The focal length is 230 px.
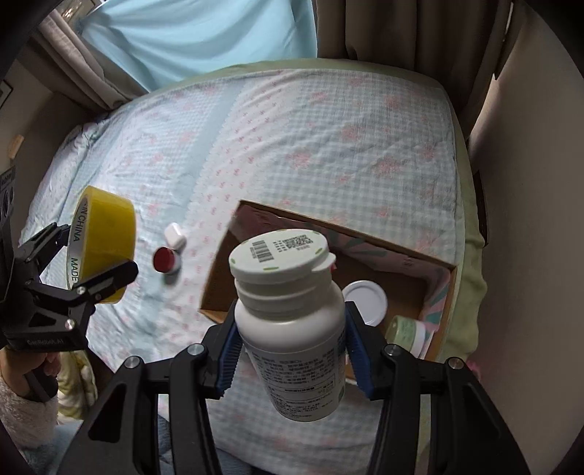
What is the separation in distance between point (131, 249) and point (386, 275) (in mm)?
315

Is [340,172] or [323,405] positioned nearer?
[323,405]

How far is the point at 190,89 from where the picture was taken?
57.9cm

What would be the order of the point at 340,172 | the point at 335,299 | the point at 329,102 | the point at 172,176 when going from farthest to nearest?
the point at 172,176
the point at 329,102
the point at 340,172
the point at 335,299

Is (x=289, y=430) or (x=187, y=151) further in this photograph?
(x=187, y=151)

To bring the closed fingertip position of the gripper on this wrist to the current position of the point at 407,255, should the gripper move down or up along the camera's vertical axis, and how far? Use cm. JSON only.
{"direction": "up", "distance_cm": 2.7}

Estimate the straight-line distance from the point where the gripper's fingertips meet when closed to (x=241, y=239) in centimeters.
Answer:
21.8

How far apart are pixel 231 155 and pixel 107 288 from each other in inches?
16.41

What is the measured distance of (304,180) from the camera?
39.5 centimetres

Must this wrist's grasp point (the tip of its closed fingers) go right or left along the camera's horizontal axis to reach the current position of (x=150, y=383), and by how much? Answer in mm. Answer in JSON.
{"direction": "left", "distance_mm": 55}

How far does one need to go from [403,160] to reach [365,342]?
38.4cm

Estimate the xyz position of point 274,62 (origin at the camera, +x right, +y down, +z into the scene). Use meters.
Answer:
(-0.059, -0.583, 0.531)

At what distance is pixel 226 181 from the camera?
0.436m

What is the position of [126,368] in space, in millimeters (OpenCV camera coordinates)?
(-62, 45, 58)

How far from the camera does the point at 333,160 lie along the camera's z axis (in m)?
0.392

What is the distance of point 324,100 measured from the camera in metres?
0.441

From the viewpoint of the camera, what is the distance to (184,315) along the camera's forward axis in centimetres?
38.3

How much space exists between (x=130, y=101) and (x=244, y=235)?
107.5 centimetres

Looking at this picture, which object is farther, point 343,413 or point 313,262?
point 343,413

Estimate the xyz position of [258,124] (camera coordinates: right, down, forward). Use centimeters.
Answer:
(-7.9, -28.3, 45.9)

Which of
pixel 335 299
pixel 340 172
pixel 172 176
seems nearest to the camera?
pixel 335 299

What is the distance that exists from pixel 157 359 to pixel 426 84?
92.5 centimetres

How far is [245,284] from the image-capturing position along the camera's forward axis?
0.085m

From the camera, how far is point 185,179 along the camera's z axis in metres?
0.468

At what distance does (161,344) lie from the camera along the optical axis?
37.6 centimetres

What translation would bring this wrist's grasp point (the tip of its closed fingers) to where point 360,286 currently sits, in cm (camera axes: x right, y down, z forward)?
(8.2, 1.2, 14.1)
